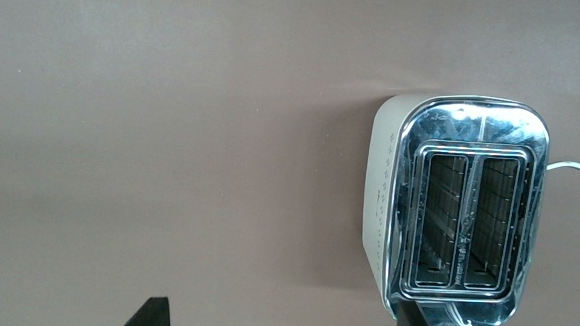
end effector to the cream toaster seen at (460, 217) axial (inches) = 9
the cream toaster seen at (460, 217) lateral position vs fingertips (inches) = 6 to the right
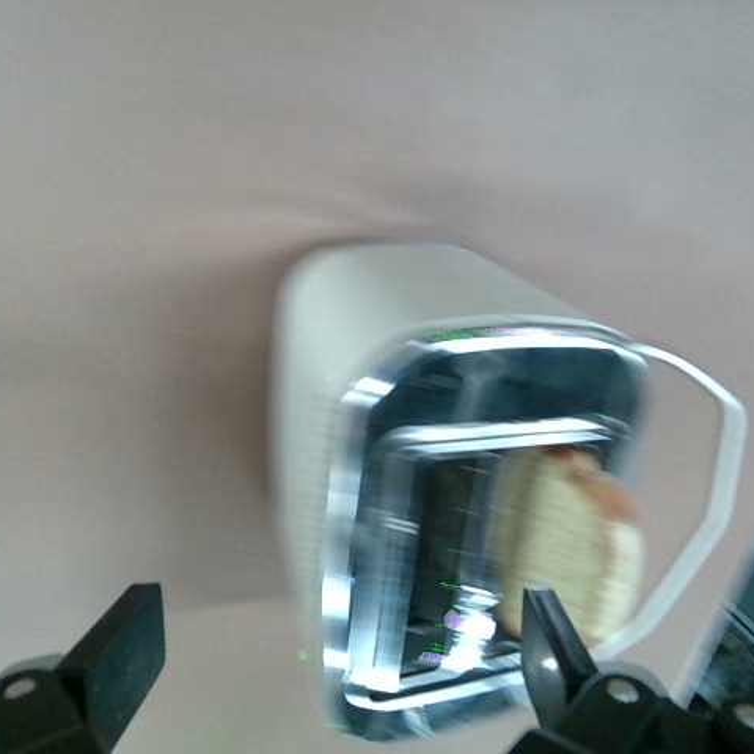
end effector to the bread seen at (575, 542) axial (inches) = 4
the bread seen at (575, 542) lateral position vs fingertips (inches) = 4 to the right
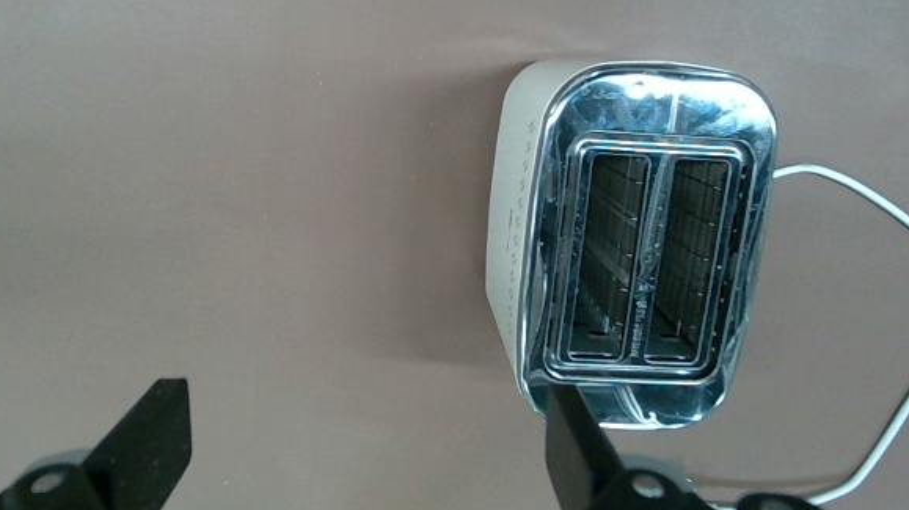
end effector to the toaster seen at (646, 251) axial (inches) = 9
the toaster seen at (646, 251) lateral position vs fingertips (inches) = 6 to the right
